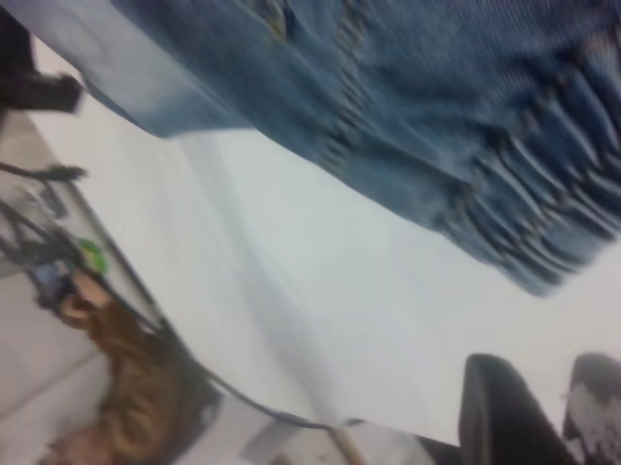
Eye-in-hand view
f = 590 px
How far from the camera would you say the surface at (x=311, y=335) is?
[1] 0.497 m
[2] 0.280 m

[1]

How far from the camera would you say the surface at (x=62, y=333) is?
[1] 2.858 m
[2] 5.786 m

[1]

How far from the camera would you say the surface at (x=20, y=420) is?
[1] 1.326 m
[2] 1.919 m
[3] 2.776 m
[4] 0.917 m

[3]

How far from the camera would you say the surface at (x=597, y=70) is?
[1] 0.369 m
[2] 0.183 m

[2]

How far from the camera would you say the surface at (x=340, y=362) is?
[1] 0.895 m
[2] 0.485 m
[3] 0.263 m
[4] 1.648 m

[2]

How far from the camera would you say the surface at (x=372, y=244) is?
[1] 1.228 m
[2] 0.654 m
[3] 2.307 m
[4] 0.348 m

[4]

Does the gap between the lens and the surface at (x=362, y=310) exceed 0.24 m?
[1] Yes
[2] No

[1]

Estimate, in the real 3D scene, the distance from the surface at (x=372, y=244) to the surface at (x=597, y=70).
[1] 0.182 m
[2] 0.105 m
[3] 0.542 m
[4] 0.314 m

[1]

